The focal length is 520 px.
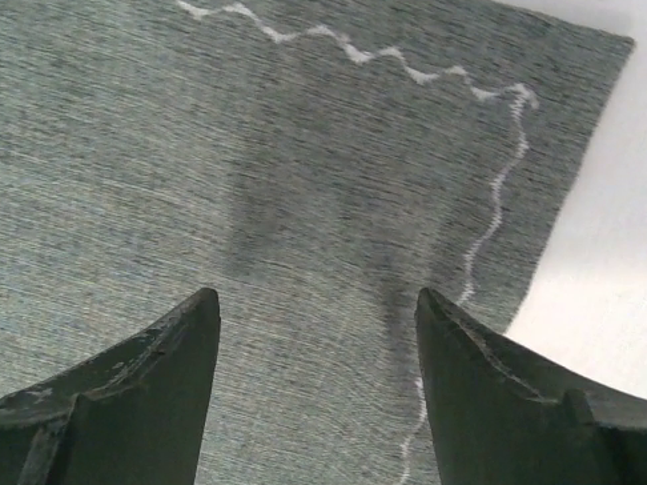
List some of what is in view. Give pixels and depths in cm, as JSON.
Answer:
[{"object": "cloth", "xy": [160, 159], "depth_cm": 14.4}]

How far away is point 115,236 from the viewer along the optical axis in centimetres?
15.3

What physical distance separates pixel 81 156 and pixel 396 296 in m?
0.10

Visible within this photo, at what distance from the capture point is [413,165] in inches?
5.57

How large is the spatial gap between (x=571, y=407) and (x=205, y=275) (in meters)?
0.11

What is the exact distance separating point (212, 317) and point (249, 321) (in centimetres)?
2.4

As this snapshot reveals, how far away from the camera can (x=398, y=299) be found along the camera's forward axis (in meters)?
0.16

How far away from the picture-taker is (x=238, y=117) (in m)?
0.14

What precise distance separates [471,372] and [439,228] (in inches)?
2.34

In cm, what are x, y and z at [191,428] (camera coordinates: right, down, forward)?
(-3.0, 4.1, 11.6)

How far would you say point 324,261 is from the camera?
15.3 centimetres

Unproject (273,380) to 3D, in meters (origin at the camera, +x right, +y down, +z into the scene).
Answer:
(-0.016, 0.045, 0.171)

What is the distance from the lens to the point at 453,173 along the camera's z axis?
142 mm

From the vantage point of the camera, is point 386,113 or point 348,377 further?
point 348,377

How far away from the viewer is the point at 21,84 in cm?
13.7

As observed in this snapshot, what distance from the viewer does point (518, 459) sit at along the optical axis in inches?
2.93

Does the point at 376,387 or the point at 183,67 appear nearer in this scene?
the point at 183,67

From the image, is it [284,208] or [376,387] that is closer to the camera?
[284,208]
